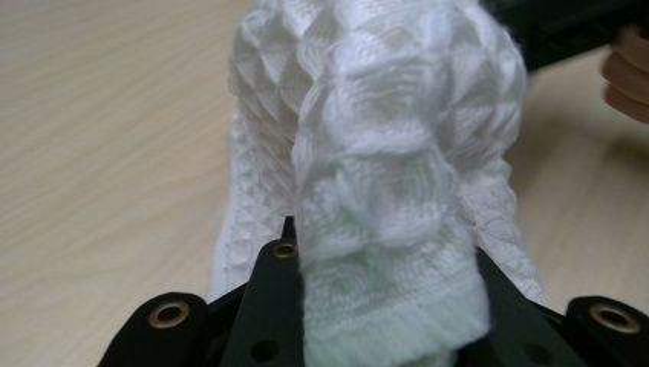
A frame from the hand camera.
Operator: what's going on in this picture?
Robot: a black gripper is up close to a bunched white textured cloth over a pale wood-look surface, with part of a hand at the right edge.
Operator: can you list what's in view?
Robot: white cloth, black gripper parts, pale wood-look surface, part of a hand
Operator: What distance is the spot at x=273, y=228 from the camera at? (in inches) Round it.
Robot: 5 inches from the camera.
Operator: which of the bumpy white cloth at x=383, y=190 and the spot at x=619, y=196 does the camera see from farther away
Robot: That would be the spot at x=619, y=196.
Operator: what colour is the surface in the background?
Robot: light tan
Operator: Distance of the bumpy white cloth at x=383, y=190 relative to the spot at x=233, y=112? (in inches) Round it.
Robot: Best guess: 7 inches.
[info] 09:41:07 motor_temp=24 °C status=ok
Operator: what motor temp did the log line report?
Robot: the motor temp was 24 °C.
